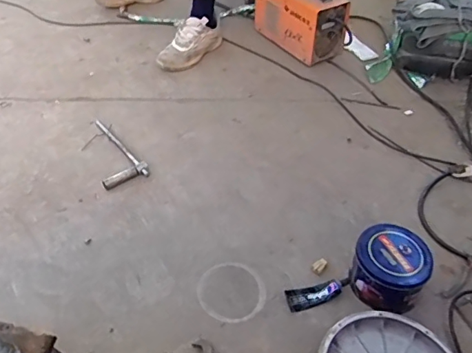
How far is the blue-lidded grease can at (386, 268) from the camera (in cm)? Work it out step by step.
Edge pixels: (391, 224), (392, 312)
Physical size ≈ 15.7 cm
Size in the image = √((392 − 391)² + (312 − 224)²) = 88 px
Focal length ≈ 480 px
Distance from the camera = focal length × physical size ÷ size in the image = 480 × 15.7 ÷ 88 = 85.6 cm
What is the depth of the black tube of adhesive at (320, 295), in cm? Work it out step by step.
Edge pixels: (285, 296), (349, 282)
Physical size ≈ 11.8 cm
Size in the image = √((349 − 285)² + (296 − 282)²) = 66 px
Distance from the camera = focal length × physical size ÷ size in the image = 480 × 11.8 ÷ 66 = 85.8 cm
